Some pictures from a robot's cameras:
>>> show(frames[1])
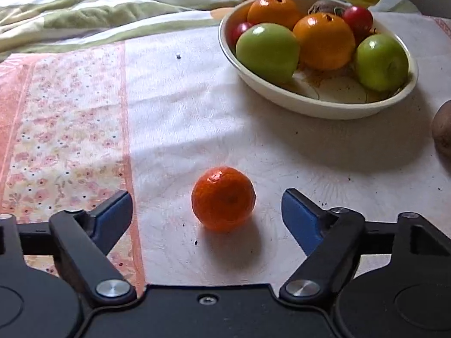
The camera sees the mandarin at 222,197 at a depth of 0.181 m.
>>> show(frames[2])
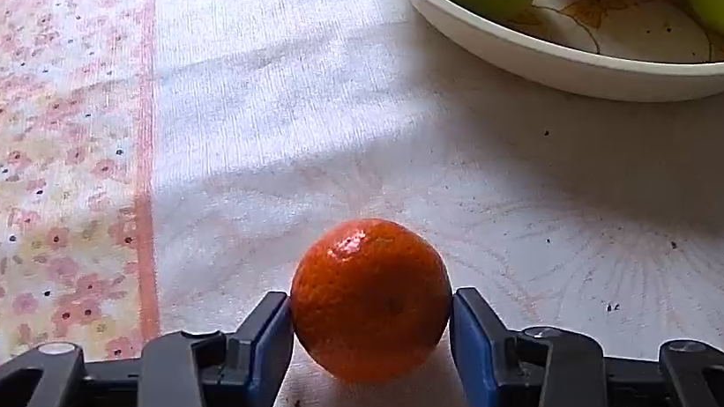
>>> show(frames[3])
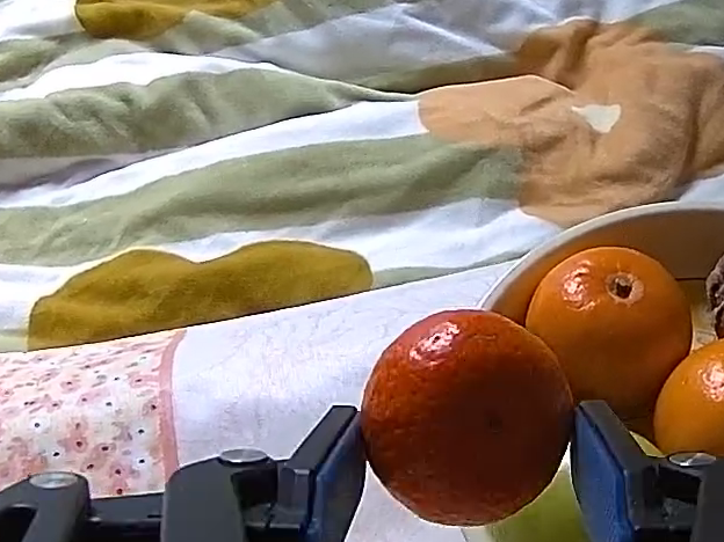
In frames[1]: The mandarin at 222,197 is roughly 0.039 m across.
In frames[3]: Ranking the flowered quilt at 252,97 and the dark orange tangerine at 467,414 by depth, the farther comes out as the flowered quilt.
